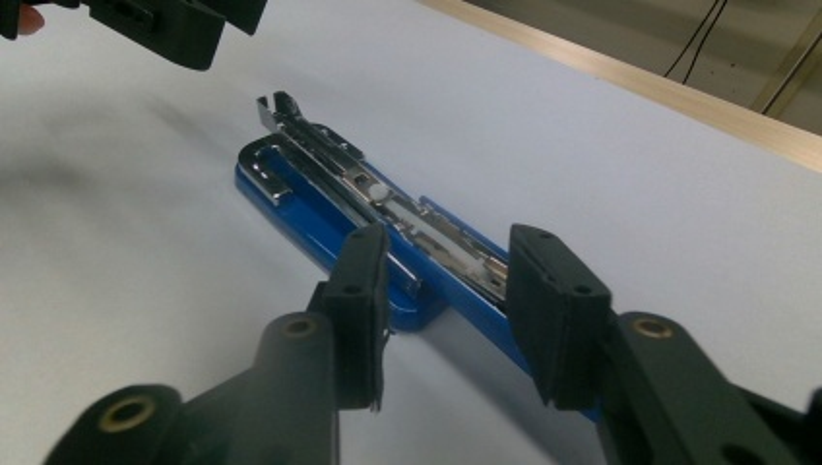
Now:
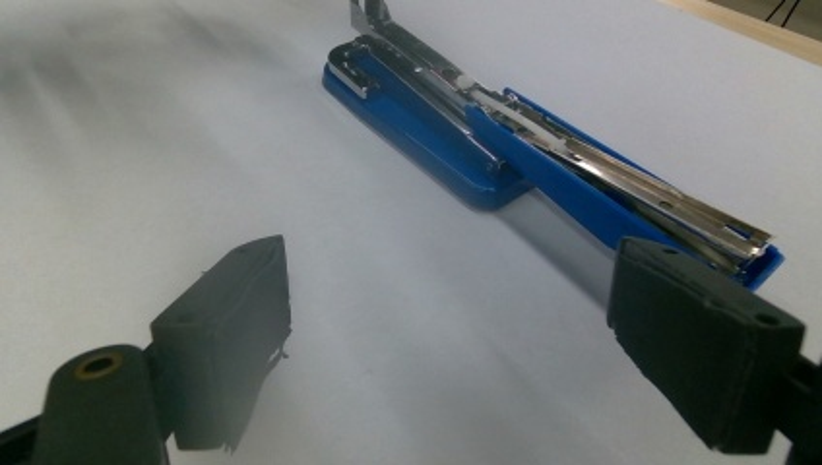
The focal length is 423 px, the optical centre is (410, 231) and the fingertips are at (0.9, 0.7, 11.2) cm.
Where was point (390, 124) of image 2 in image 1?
[304, 235]
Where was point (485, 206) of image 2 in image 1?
[409, 327]
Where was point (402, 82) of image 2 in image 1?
[314, 188]
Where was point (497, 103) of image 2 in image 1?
[412, 216]
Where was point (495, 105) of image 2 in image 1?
[410, 218]
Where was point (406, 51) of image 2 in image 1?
[317, 154]
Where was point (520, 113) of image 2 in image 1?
[436, 227]
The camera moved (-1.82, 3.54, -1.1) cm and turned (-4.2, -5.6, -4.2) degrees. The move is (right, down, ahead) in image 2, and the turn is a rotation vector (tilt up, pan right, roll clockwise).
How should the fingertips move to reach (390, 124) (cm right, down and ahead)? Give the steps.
In image 1: (304, 235)
Lens distortion: small
Without the rotation = (304, 235) rotated by (4.2, 5.6, 4.2) degrees = (348, 198)
Parallax in y = 198 − 124 = 74 px
Pixels from centre = 198 − 231 = -33 px
Depth = (focal length × move down − pixels from centre × move ahead) / parallax = (423 × 3.54 − (-33) × (-1.1)) / 74 = (1497.42 − 36.3) / 74 = 1461.12 / 74 = 19.7 cm
Right of the camera = (x − centre x) × depth / focal length = (390 − 410) × 19.7 / 423 = -0.9 cm
Down from the camera = (y − centre y) × depth / focal length = (124 − 231) × 19.7 / 423 = -5.0 cm
Offset = (right, down, depth) − fingertips = (-0.9, -5.0, 19.7) − (0.9, 0.7, 11.2) = (-1.8, -5.7, 8.5) cm
Would closing now pinch that exact spot? no
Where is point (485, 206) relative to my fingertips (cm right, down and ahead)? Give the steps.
In image 1: (409, 327)
Lens distortion: small
Without the rotation = (409, 327) rotated by (4.2, 5.6, 4.2) degrees = (444, 296)
Parallax in y = 296 − 206 = 90 px
Pixels from centre = 296 − 231 = 65 px
Depth = (focal length × move down − pixels from centre × move ahead) / parallax = (423 × 3.54 − 65 × (-1.1)) / 90 = (1497.42 − (-71.5)) / 90 = 1568.92 / 90 = 17.4 cm
Right of the camera = (x − centre x) × depth / focal length = (485 − 410) × 17.4 / 423 = 3.1 cm
Down from the camera = (y − centre y) × depth / focal length = (206 − 231) × 17.4 / 423 = -1.0 cm
Offset = (right, down, depth) − fingertips = (3.1, -1.0, 17.4) − (0.9, 0.7, 11.2) = (2.2, -1.7, 6.2) cm
Would closing now pinch that exact spot? no
